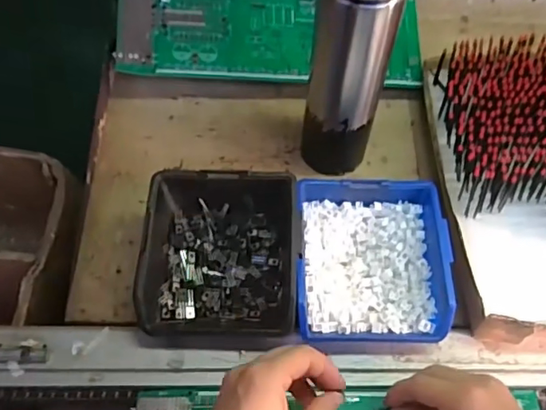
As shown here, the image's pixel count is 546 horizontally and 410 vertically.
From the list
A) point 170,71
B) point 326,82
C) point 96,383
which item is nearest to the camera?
point 96,383

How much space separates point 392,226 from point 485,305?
0.100m

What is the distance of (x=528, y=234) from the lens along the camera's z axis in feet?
1.499

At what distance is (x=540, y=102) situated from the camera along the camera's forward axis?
48.4cm

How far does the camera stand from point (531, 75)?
50.7 cm

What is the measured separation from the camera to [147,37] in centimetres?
54.3

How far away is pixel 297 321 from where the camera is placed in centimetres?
38.9

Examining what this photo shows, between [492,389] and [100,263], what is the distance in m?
0.330

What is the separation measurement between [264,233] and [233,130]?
141 mm

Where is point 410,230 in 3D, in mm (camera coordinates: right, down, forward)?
(117, 22, 445)

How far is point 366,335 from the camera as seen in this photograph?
15.88 inches

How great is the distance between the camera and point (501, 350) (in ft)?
1.353

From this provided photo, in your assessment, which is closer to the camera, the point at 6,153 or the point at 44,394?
the point at 44,394

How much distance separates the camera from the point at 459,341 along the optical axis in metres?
0.417

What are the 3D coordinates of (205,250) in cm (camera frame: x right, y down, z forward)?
(-5.6, 4.0, 45.2)

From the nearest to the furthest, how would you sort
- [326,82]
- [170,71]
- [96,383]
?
[96,383]
[326,82]
[170,71]

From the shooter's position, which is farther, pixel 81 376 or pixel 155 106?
pixel 155 106

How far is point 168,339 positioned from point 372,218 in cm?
19.5

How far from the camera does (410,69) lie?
1.867 ft

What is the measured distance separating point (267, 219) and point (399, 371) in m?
0.166

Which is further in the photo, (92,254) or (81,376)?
(92,254)

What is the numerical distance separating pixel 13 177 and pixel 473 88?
0.486 m

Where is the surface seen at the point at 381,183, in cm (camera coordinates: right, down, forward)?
(9.1, -1.7, 44.2)
